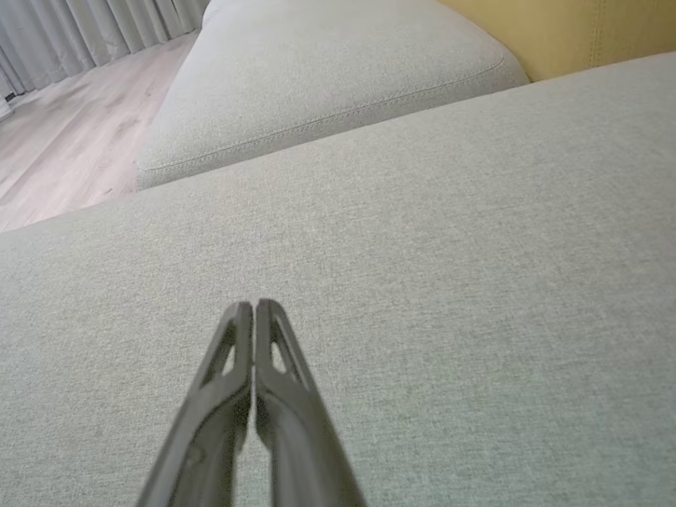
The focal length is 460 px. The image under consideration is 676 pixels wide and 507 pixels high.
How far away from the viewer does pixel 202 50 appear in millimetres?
1002

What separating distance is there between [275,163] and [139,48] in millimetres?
3613

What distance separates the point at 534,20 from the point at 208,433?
27.32 inches

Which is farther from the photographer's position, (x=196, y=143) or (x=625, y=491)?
(x=196, y=143)

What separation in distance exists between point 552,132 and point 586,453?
246 mm

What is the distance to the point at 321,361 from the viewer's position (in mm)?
233

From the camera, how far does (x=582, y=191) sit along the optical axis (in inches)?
11.78

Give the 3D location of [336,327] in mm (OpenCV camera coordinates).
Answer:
(-1, 40, 247)

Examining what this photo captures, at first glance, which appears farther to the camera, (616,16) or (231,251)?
(616,16)

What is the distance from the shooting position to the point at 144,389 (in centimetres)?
23.7

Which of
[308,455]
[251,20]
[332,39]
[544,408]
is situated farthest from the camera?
[251,20]

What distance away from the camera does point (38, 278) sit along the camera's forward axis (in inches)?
13.90

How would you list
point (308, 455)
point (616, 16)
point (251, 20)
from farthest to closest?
1. point (251, 20)
2. point (616, 16)
3. point (308, 455)

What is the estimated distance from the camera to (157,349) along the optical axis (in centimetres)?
25.8

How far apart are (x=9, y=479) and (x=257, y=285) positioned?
6.90 inches

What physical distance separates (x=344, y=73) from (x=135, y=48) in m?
3.42

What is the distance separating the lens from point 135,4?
322.4cm

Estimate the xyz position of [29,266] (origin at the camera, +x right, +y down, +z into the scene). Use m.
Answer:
(-0.280, 0.010, 0.376)

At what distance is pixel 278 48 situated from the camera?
78.7 cm

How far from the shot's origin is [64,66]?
3.36 meters

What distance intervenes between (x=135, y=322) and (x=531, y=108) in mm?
348

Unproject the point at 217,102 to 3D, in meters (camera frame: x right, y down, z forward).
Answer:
(-0.178, -0.225, 0.675)

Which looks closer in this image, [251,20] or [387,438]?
[387,438]
